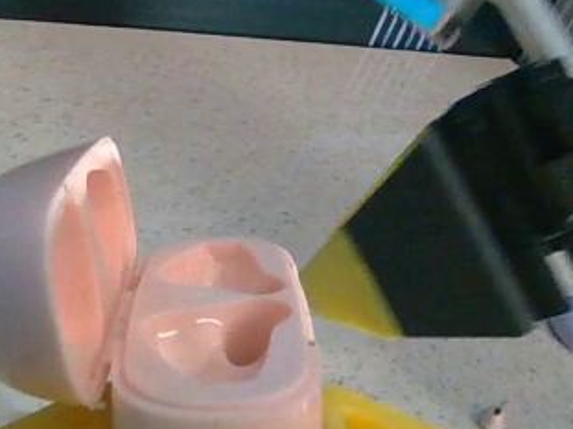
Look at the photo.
Operator: What distance separates the spot at (566,17) from the camera, in mm?
Robot: 925 millimetres
Operator: Report the depth value at the spot at (443,347). Use mm.
Robot: 479 millimetres
Operator: Is the spot at (526,13) at less than 460 millimetres from the camera?
Robot: yes
Operator: Which of the spot at (411,291) and the spot at (382,26) is at the front, depth-wise?
Robot: the spot at (411,291)
